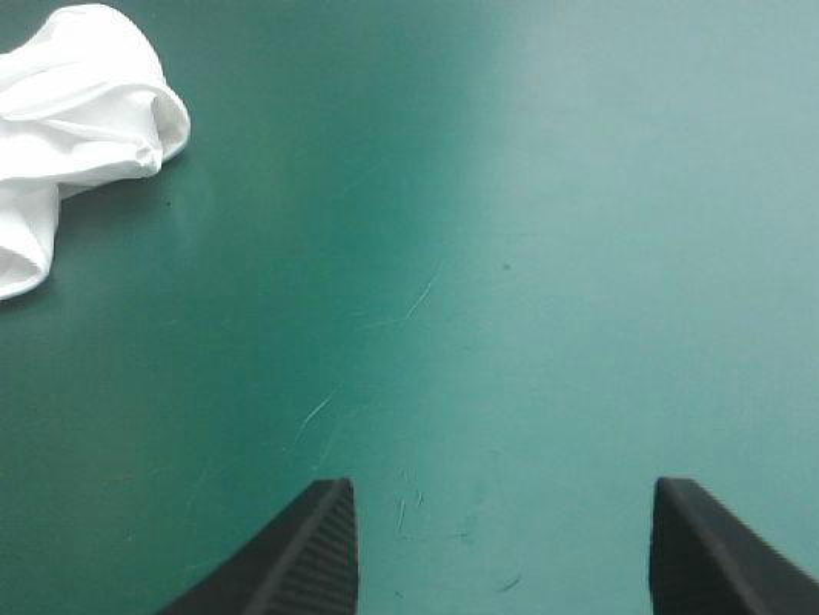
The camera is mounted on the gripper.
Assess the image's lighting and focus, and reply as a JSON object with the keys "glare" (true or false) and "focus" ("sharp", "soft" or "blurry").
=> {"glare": true, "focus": "soft"}
How far does the hand have to reach forward to get level with the T-shirt at (77, 116) in cm?
=> 28.8
what's the side-to-side gap from the fingers to the T-shirt at (77, 116)
In cm, please. Positive means left.
=> +20.5
I'd like to know the vertical offset, gripper frame, from my fingers' line to the T-shirt at (77, 116). In cm, please. Count down as positive.
=> -4.0
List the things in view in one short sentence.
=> There is a white piece of fabric, a green surface and two dark grey gripper fingers.
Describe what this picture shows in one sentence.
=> A crumpled white cloth lies at the upper left of a scratched green surface, with two dark gripper fingers reaching in from the bottom edge.
